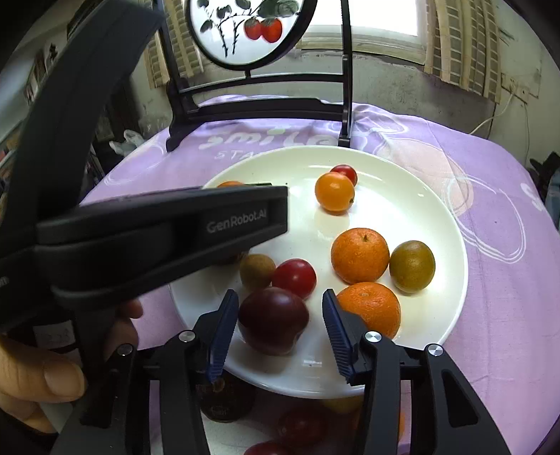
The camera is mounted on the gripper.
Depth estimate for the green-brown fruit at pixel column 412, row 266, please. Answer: 0.129 m
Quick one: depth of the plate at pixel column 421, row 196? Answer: 0.191 m
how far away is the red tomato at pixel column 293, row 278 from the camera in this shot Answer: 0.140 m
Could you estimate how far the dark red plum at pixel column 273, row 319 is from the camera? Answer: 0.102 m
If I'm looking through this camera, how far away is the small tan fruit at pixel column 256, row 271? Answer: 0.150 m
